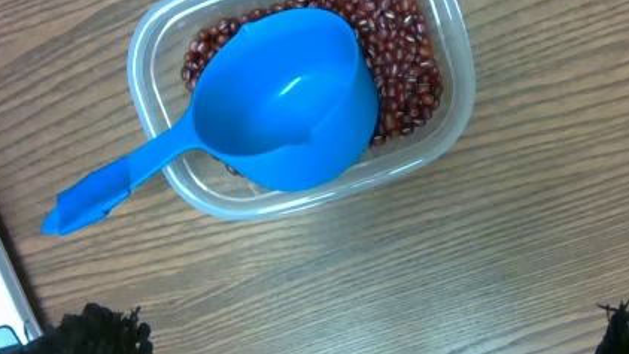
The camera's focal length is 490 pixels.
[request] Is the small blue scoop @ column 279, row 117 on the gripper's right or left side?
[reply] left
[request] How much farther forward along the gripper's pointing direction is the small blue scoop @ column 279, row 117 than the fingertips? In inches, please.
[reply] approximately 7.1 in
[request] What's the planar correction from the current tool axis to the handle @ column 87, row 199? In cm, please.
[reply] left 13.3 cm, then down 4.0 cm
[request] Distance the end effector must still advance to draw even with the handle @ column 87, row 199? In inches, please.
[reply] approximately 4.8 in
